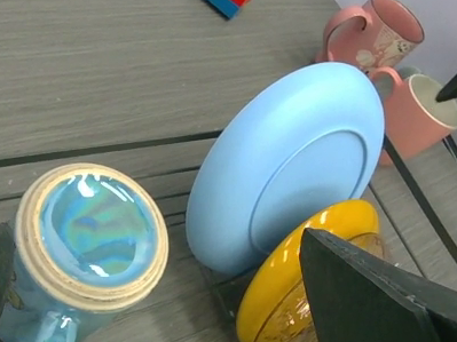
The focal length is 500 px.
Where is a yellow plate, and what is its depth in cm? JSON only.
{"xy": [347, 220], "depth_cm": 35.8}
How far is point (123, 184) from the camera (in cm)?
27.6
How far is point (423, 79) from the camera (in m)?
0.606
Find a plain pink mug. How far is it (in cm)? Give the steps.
Pixel: (422, 118)
Edge pixels: (392, 68), (435, 142)
Size in the image = √((435 - 392)² + (142 - 68)²) = 86 px
True size ≈ 10.2 cm
Depth = focal length × true size / size in the image = 500 × 10.2 / 86 = 59.3 cm
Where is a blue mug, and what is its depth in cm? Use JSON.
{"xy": [91, 231], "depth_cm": 25.6}
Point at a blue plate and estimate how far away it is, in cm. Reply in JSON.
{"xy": [290, 162], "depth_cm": 34.9}
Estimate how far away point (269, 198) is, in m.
0.358
